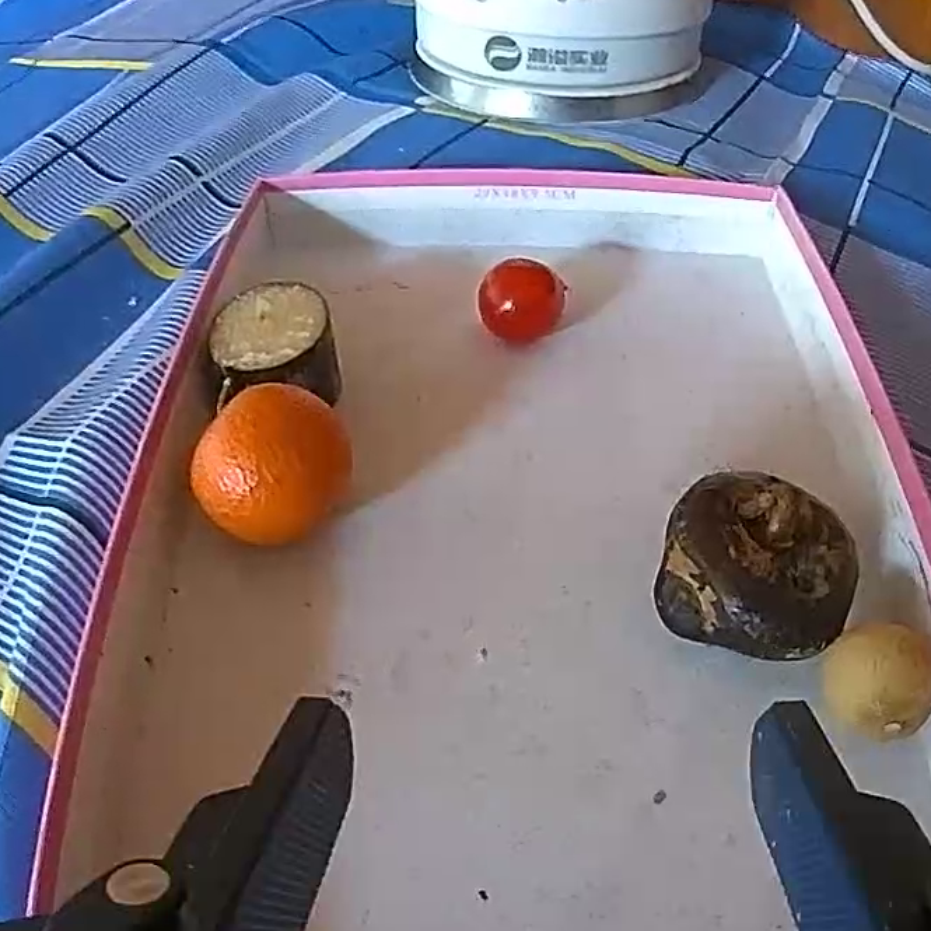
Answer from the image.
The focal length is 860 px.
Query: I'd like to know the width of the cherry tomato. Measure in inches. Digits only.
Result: 1.1
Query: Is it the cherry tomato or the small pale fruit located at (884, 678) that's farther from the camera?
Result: cherry tomato
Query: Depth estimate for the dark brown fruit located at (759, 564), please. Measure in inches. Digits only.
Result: 7.3
